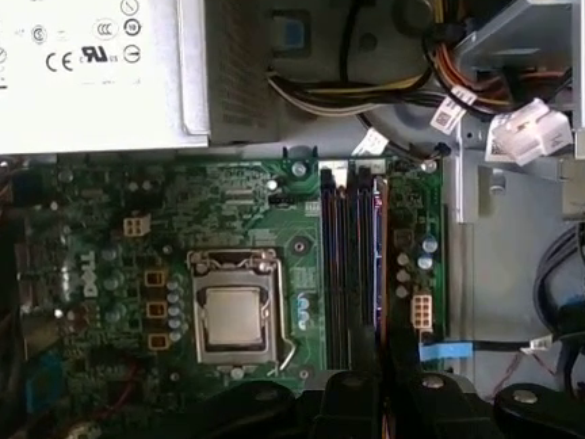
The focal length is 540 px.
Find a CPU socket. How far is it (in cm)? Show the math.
Position in the image: (240, 329)
Opposite edges: (236, 250), (246, 364)
Apparent span = sqrt((246 - 236)^2 + (364 - 250)^2) = 114 px
Real span: about 6.6 cm
Depth = focal length * real span / apparent span = 540 * 6.6 / 114 = 31.3 cm
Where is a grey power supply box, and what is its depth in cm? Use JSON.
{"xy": [84, 18], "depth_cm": 15.4}
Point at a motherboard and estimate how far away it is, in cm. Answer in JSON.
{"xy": [180, 279], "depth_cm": 30.4}
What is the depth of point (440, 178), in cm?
30.1
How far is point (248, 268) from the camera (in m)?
0.301
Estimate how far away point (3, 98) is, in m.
0.156
